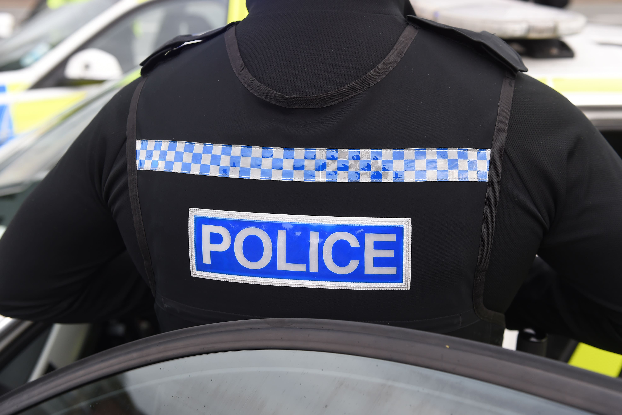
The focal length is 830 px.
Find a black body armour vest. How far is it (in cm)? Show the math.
Position in the image: (323, 184)
Edge pixels: (130, 193), (497, 175)
Apparent span = √((497 − 130)² + (193 − 175)²) = 367 px
Actual span ≈ 44.8 cm
Distance = focal length × actual span ÷ apparent span = 830 × 44.8 ÷ 367 = 101.3 cm
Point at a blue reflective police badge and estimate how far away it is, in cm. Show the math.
Position in the image: (300, 249)
Edge pixels: (188, 241), (408, 256)
Apparent span = √((408 − 188)² + (256 − 241)²) = 221 px
Actual span ≈ 26.7 cm
Distance = focal length × actual span ÷ apparent span = 830 × 26.7 ÷ 221 = 100.3 cm
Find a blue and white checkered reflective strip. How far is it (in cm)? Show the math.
Position in the image: (313, 162)
Edge pixels: (136, 157), (487, 167)
Apparent span = √((487 − 136)² + (167 − 157)²) = 351 px
Actual span ≈ 42.2 cm
Distance = focal length × actual span ÷ apparent span = 830 × 42.2 ÷ 351 = 99.8 cm
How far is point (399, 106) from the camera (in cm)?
100.1
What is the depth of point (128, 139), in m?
1.07
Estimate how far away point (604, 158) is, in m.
1.00
